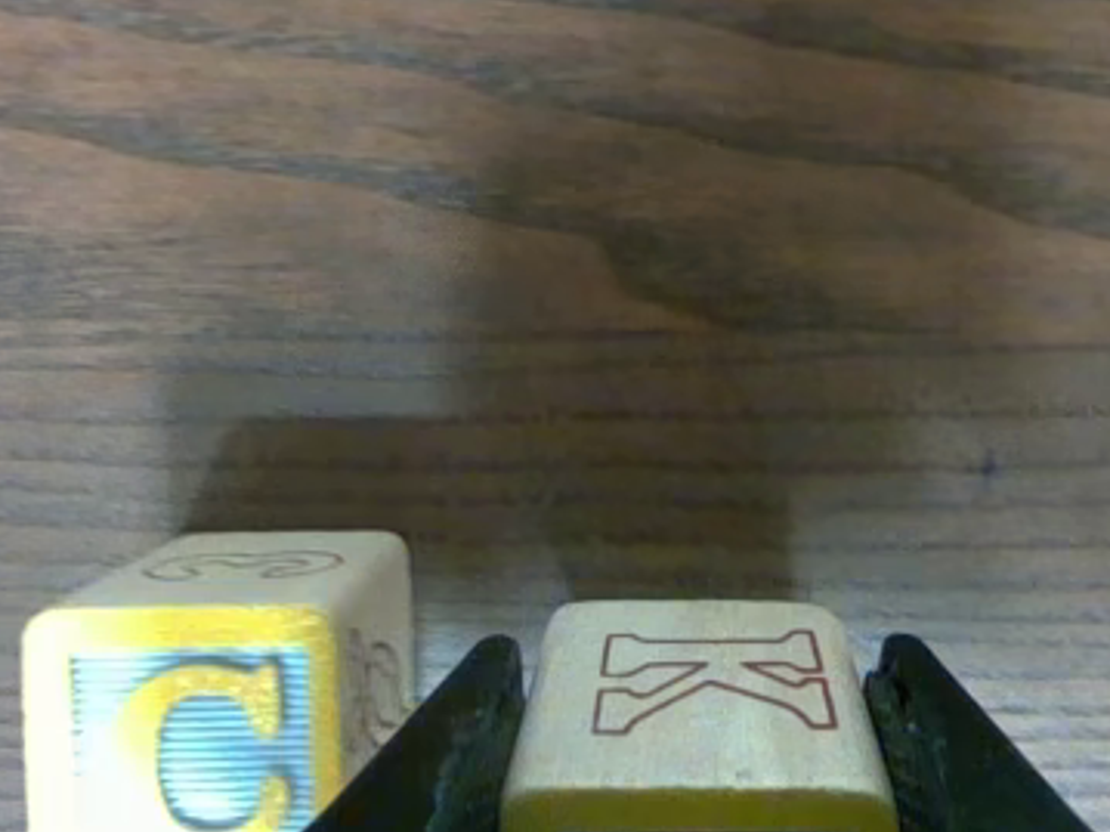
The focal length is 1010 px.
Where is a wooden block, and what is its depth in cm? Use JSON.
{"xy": [697, 774], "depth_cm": 7.3}
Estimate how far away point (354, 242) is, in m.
0.123
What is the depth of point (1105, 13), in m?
0.124
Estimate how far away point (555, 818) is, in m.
0.072
